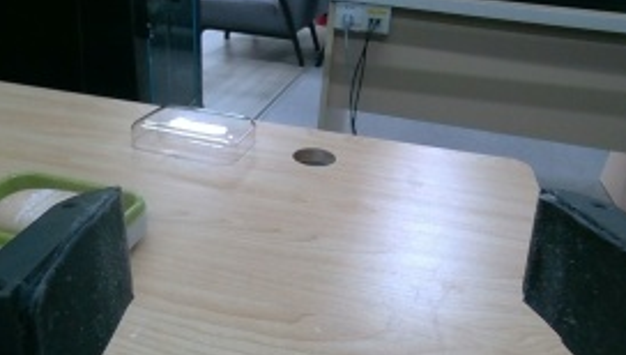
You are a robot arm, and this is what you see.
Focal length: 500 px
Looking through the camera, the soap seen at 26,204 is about 37.5 centimetres away.
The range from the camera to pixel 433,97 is 149.0 centimetres.
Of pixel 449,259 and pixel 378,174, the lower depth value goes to pixel 449,259.
